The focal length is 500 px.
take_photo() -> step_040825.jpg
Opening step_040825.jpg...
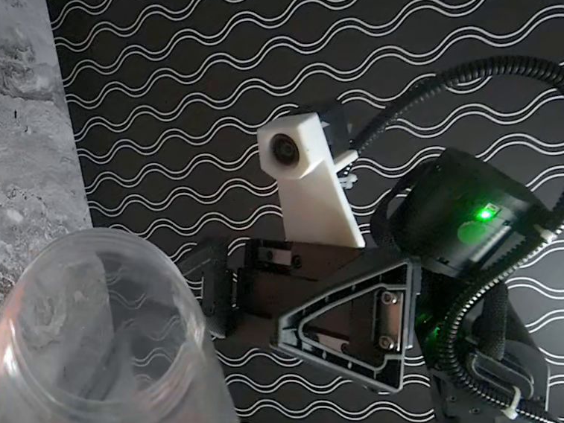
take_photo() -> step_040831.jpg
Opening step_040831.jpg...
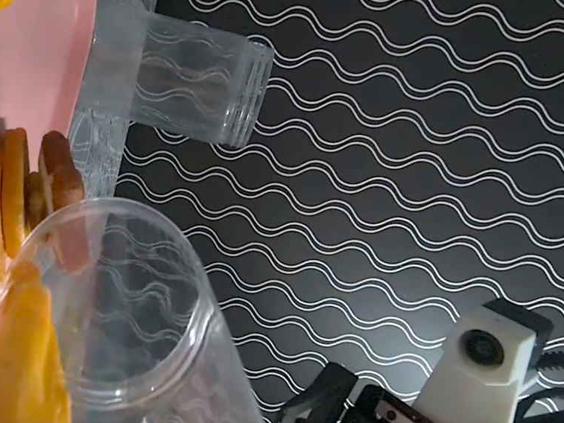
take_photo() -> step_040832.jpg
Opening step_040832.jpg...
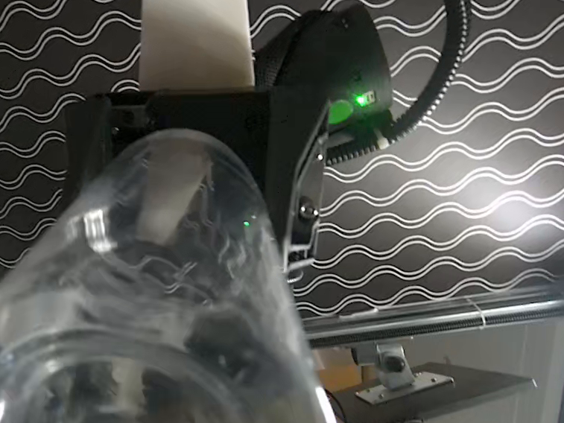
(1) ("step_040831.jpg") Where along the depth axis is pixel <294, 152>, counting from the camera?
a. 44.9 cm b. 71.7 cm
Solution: b
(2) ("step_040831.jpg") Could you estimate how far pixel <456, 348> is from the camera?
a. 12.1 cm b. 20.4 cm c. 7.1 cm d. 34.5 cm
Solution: d
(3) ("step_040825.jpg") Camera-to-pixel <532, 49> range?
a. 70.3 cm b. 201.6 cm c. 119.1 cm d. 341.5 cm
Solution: a
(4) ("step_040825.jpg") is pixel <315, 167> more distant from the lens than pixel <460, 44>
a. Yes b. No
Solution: b
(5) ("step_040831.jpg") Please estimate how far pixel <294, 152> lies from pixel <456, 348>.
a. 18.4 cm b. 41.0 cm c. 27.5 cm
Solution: b
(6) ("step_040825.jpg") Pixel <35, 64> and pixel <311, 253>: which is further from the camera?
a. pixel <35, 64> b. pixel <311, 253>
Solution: a
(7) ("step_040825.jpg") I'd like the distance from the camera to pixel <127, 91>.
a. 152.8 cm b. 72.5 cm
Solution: b
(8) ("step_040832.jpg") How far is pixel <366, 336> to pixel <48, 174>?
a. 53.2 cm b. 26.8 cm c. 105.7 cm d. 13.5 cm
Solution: a
